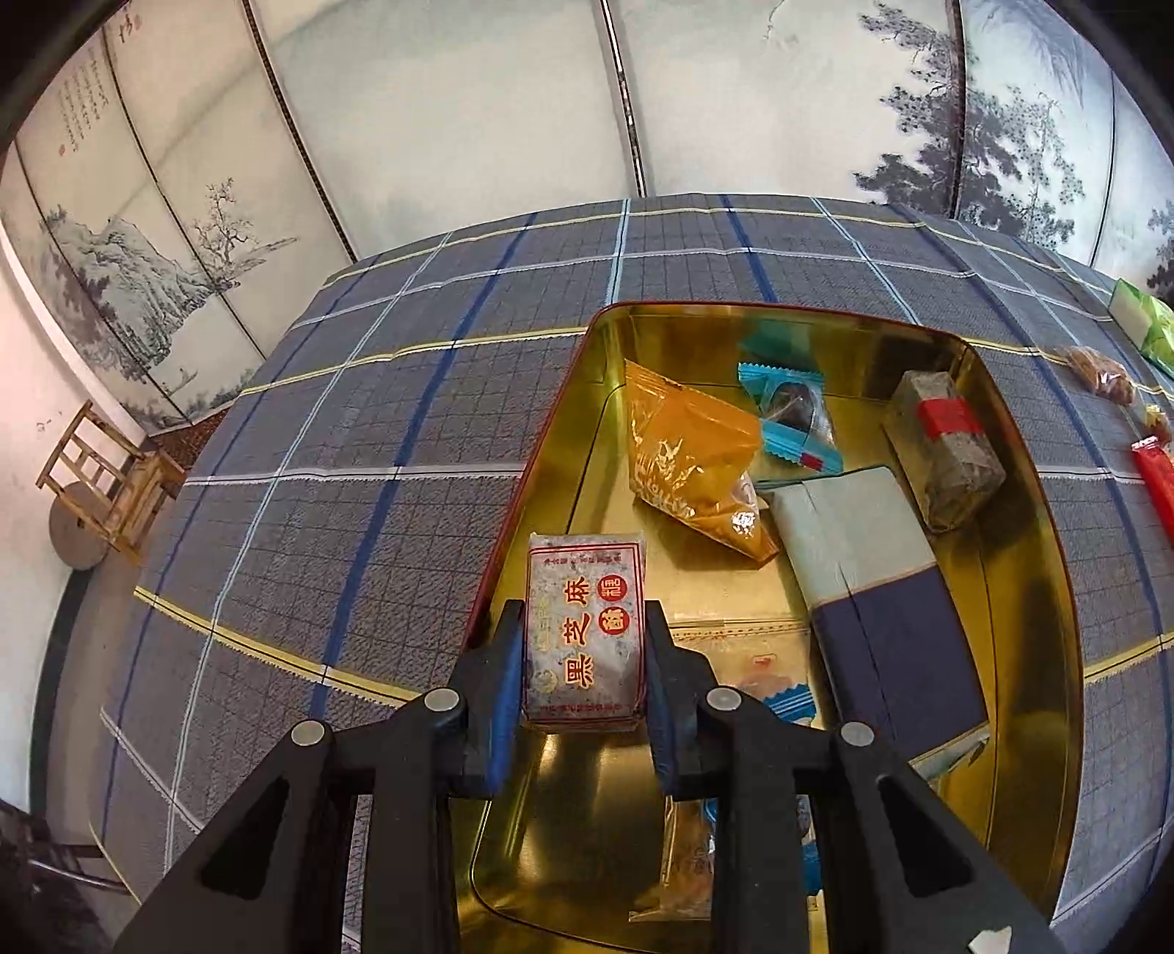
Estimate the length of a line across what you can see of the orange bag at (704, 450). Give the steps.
Physical span ≈ 4.5 cm
Edges: (670, 516), (729, 402)
Apparent span = √((729 - 670)² + (516 - 402)²) = 128 px
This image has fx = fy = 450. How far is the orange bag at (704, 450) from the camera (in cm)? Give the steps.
Depth = focal length · physical span / apparent span = 450 · 4.5 / 128 = 15.8 cm
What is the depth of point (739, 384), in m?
0.207
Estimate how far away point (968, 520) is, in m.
0.135
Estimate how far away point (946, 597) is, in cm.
11.5
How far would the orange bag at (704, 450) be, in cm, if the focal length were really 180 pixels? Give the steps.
Depth = focal length · physical span / apparent span = 180 · 4.5 / 128 = 6.3 cm
